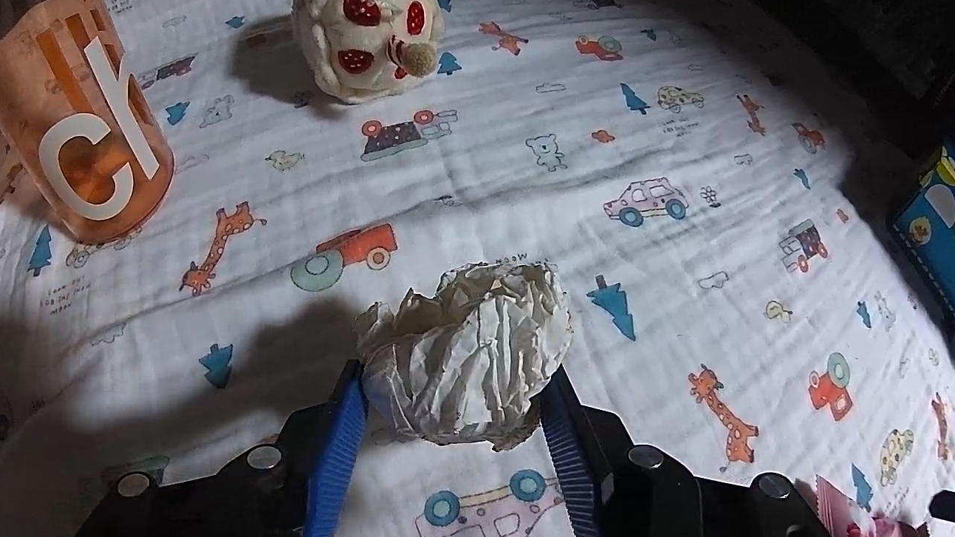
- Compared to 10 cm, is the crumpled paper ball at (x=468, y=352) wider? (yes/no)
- no
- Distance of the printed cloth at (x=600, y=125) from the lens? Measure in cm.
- about 25.8 cm
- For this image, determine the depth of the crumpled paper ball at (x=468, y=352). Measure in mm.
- about 101 mm
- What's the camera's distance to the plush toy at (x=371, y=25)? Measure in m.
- about 0.199 m
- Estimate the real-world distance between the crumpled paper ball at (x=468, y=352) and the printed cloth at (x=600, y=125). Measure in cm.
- about 20.6 cm
